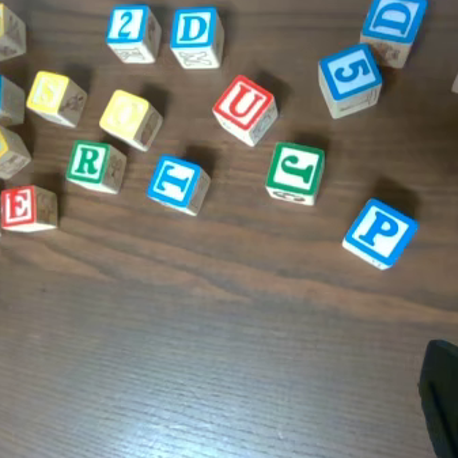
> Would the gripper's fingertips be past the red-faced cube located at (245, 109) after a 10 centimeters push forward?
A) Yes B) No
B
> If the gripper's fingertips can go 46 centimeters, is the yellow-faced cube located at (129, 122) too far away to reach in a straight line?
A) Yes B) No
B
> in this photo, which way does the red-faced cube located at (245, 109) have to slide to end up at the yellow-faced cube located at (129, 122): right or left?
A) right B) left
B
